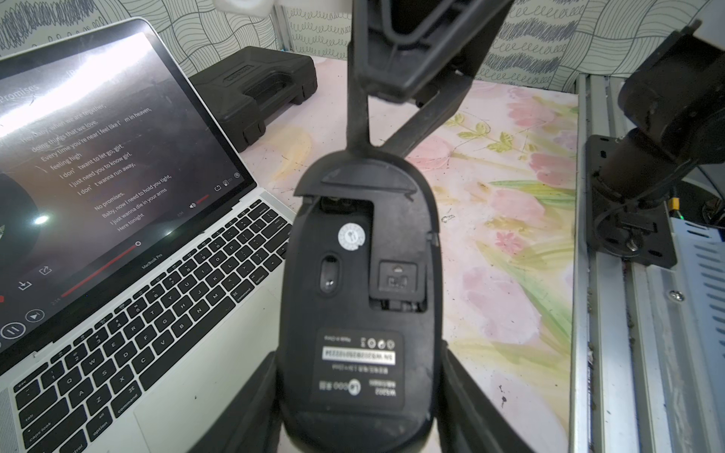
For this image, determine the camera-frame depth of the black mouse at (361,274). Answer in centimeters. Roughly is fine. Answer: The depth is 9 centimeters.
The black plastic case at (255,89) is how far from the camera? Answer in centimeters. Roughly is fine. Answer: I'd say 45 centimeters.
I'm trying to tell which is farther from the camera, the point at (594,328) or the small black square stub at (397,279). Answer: The point at (594,328) is further away.
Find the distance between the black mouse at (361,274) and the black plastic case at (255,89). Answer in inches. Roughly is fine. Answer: It comes to 18 inches.
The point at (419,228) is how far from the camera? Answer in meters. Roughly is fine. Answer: Estimated at 0.09 meters.
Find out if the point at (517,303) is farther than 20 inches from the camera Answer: no
